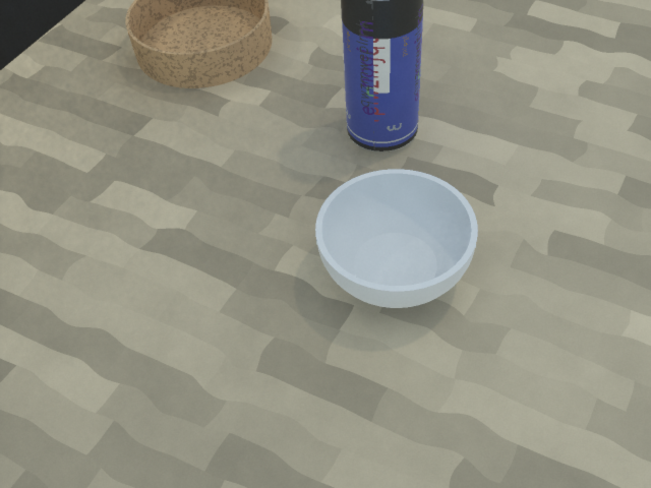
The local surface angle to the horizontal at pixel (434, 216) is 58°.
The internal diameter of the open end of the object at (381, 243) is 89 mm.
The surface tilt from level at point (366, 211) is 56°.
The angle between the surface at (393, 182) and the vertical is 5°.
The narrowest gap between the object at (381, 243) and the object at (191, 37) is 186 mm.
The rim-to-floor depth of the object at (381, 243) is 37 mm.
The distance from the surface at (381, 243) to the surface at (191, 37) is 288 mm.
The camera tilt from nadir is 40°.
